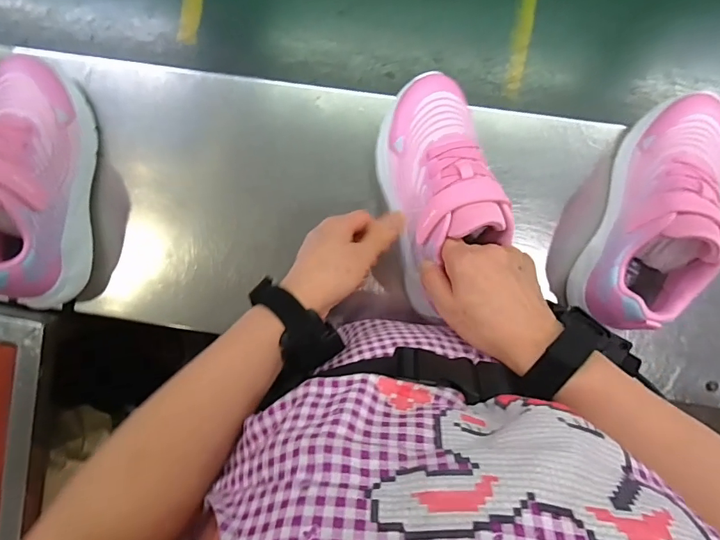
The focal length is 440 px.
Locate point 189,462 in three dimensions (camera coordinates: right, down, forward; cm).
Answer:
(-10.4, 11.8, 26.3)

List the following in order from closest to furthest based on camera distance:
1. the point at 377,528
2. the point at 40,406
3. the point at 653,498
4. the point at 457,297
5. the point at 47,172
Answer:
the point at 377,528, the point at 653,498, the point at 457,297, the point at 47,172, the point at 40,406

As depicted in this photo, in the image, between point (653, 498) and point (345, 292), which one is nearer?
point (653, 498)

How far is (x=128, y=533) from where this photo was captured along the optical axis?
0.23 m

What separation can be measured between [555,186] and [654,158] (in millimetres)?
81

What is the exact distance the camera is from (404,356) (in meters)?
0.32

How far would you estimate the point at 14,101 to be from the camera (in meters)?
0.39

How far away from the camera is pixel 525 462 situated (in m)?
0.21

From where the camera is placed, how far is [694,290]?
39.7 cm

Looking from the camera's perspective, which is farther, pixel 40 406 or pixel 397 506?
pixel 40 406

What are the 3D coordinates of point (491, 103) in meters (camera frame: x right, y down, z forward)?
(0.138, -0.177, 0.484)

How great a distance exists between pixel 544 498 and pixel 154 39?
0.54 m

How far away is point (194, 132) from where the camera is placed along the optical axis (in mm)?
474

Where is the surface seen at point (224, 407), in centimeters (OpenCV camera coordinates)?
(-8.9, 9.0, 28.4)

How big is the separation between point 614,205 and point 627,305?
0.367ft

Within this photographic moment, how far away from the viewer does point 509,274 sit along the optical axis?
33.0 cm

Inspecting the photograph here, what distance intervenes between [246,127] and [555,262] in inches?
14.28

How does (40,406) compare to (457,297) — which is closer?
(457,297)

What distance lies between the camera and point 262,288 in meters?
0.34

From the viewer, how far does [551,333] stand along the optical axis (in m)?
0.32

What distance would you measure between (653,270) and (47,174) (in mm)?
570

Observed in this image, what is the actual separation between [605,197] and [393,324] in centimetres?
26.1

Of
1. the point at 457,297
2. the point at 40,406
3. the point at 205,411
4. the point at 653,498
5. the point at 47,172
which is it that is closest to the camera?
the point at 653,498
